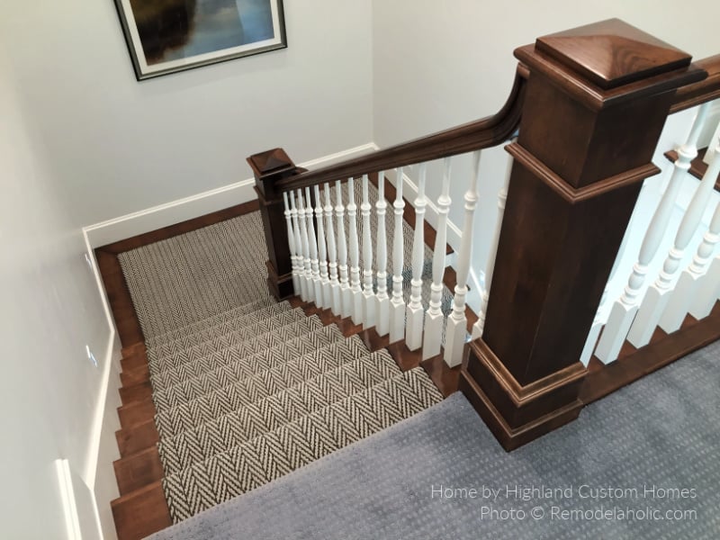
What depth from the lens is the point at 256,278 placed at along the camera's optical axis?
12.7 ft

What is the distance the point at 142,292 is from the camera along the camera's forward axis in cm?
378

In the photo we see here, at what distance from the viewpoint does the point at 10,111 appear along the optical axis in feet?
8.16

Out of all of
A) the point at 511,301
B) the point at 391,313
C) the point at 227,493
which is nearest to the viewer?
the point at 511,301

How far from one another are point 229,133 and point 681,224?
3181 mm

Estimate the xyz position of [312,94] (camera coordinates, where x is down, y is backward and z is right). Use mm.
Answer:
(-1249, -4082, -335)

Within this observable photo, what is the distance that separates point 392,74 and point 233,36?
1085 mm

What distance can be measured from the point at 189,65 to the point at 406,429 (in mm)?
2846

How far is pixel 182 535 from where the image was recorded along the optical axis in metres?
1.42

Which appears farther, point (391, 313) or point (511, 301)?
point (391, 313)

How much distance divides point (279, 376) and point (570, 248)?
1371 mm

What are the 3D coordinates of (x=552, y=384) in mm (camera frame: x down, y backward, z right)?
(293, -1469, 491)

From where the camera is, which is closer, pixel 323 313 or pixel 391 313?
pixel 391 313

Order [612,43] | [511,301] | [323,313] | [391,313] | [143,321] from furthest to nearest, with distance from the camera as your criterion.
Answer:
1. [143,321]
2. [323,313]
3. [391,313]
4. [511,301]
5. [612,43]

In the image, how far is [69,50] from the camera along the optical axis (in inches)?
126

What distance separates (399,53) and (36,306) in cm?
280

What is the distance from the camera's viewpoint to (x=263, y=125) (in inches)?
159

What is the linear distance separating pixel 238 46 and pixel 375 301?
2188mm

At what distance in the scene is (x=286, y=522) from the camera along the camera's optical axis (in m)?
1.42

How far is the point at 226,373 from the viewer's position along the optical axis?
7.79 feet

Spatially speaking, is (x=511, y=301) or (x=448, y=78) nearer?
(x=511, y=301)

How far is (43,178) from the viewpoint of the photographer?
281cm

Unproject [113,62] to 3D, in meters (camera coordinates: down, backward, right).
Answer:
(-1.21, -3.34, -1.43)
